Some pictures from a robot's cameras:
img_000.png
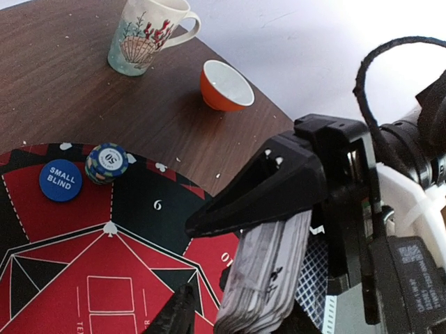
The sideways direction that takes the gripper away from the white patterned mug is right.
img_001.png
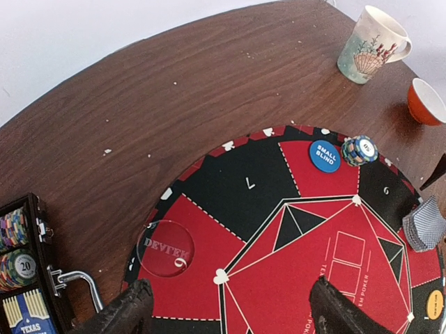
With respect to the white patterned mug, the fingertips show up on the left side of the frame.
